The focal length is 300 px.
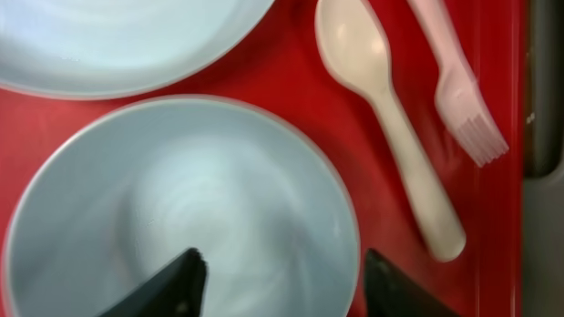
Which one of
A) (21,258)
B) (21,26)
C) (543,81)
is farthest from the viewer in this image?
(543,81)

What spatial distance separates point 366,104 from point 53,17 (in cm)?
15.0

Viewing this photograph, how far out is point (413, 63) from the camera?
15.8 centimetres

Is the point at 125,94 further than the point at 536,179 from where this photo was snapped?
No

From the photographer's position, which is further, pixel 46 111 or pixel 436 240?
pixel 436 240

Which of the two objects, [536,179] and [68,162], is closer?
[68,162]

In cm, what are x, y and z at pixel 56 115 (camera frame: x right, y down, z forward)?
(-10.3, -2.0, 13.4)

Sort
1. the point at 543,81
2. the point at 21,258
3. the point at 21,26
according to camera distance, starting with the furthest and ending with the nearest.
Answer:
the point at 543,81, the point at 21,26, the point at 21,258

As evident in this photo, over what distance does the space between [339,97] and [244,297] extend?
11.4 cm

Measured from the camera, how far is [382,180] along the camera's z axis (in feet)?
0.532

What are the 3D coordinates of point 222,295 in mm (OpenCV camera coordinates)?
(-30, 70, 150)

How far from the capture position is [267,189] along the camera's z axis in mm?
143

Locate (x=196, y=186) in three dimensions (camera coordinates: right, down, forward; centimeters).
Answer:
(-4.1, 1.3, 14.3)

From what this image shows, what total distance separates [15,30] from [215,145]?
9.6 cm

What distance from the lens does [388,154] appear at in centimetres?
16.1

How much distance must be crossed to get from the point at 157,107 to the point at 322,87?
0.081 m

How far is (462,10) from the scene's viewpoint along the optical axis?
0.159m

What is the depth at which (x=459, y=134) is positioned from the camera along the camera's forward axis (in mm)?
162

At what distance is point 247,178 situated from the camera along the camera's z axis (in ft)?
0.472

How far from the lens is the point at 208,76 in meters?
0.143

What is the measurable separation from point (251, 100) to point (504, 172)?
0.479ft

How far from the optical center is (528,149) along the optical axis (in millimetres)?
159
